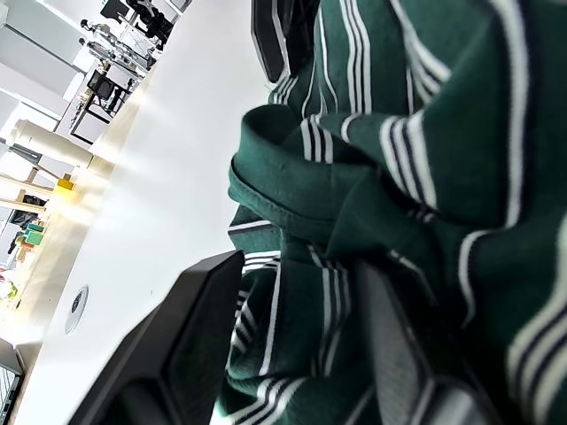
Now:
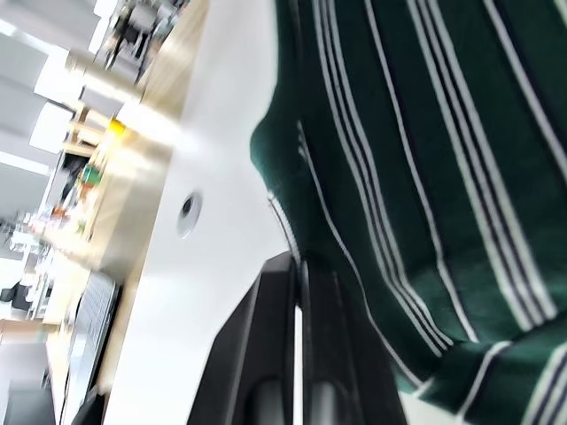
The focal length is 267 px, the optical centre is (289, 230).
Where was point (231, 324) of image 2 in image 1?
on the gripper
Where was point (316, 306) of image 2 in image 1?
on the gripper
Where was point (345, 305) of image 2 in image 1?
on the gripper
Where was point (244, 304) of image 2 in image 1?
on the gripper
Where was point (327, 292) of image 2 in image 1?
on the gripper
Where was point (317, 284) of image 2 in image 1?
on the gripper
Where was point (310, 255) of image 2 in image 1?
on the gripper
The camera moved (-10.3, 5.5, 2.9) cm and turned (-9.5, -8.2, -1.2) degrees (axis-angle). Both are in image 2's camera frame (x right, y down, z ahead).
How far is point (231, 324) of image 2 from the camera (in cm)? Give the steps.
In image 1: it moves with the camera, so can't triangulate
Depth by eye ≈ 6.5 cm
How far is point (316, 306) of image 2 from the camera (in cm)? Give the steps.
In image 1: it moves with the camera, so can't triangulate
Depth by eye ≈ 6.5 cm
